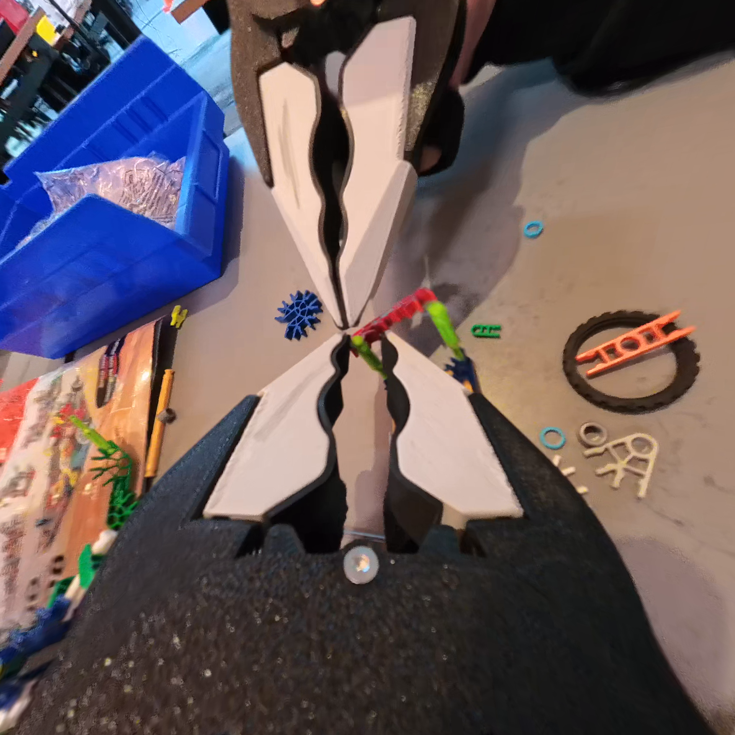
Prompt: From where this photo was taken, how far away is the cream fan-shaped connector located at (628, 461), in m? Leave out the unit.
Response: 0.120

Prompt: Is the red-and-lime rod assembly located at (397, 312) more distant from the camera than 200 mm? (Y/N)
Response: N

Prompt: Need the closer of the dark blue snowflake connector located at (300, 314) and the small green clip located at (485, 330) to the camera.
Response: small green clip

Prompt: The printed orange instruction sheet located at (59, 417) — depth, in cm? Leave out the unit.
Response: 30.5

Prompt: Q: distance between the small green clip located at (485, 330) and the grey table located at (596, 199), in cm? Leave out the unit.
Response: 9.0

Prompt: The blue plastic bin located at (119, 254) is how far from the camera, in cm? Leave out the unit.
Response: 23.6

